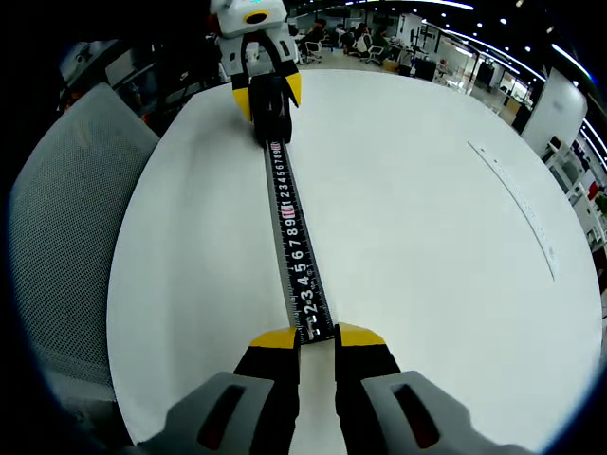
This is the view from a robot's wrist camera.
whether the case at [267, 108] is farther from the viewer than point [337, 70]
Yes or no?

no

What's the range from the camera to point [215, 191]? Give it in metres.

0.194 m

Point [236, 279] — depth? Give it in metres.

0.146 m

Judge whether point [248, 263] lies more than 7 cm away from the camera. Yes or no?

yes

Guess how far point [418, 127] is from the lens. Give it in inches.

10.9 in

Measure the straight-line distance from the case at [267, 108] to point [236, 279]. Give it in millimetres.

179 mm

